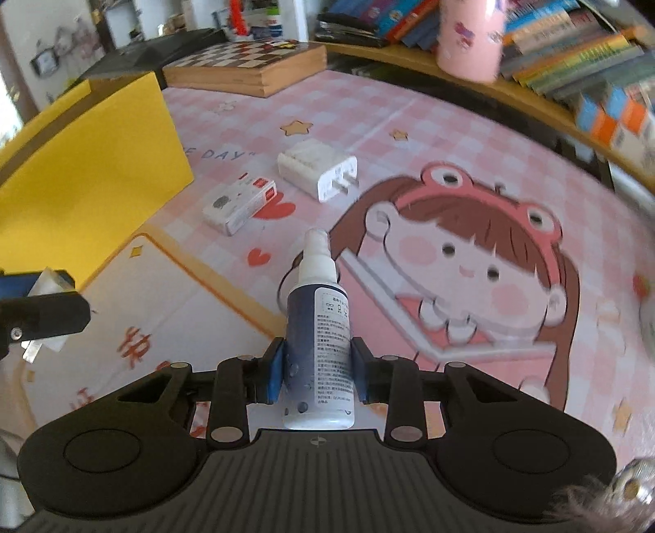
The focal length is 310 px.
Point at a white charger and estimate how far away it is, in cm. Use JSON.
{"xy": [324, 171], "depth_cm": 21.7}
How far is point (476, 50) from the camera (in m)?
0.26
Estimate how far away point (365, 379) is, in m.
0.10
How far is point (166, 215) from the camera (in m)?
0.25
